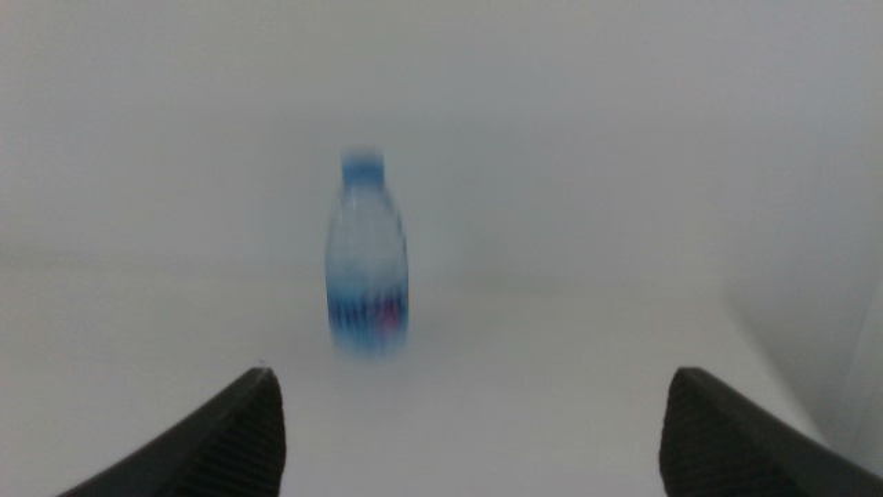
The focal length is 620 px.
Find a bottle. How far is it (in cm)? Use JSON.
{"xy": [366, 253], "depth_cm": 47.6}
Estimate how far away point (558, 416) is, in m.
0.428
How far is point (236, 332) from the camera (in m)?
0.523
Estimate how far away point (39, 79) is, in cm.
59.7
